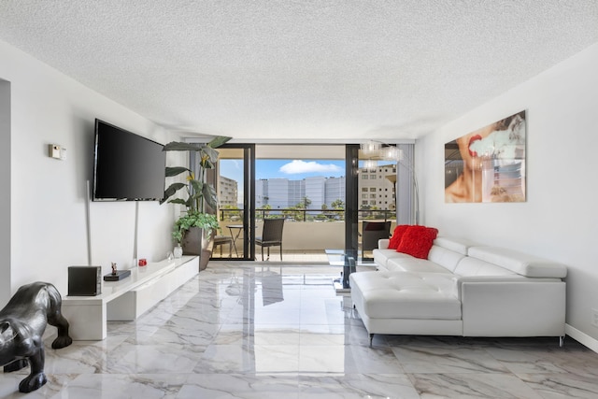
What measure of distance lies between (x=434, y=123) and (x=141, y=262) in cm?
436

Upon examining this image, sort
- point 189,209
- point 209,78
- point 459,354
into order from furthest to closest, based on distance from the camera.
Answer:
point 189,209 > point 209,78 > point 459,354

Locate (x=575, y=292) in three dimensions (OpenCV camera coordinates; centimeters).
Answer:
(213, 71, 267)

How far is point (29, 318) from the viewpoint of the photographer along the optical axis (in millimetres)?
2158

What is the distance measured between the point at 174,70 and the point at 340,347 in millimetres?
2674

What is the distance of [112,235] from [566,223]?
4401 mm

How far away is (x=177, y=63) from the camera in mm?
2834

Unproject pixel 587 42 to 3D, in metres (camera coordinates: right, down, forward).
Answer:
(2.05, -1.12, 2.46)

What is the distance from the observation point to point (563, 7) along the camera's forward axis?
2.01 m

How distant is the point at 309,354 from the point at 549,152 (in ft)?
8.55

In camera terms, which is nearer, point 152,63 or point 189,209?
point 152,63

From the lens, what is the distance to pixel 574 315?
2713mm

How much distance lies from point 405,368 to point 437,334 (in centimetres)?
50

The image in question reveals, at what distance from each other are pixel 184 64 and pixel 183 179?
11.5 ft

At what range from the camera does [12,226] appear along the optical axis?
8.43 feet

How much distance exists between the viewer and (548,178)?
2.97 m

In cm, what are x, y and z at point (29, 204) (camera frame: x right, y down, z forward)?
(-213, 4, 273)

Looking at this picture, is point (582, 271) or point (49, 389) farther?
point (582, 271)

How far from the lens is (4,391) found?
2.03m

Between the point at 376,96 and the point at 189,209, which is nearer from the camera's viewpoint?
the point at 376,96

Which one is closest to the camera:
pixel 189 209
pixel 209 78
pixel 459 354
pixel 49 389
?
pixel 49 389

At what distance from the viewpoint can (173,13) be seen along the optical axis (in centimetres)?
209

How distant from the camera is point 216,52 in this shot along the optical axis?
2635 mm
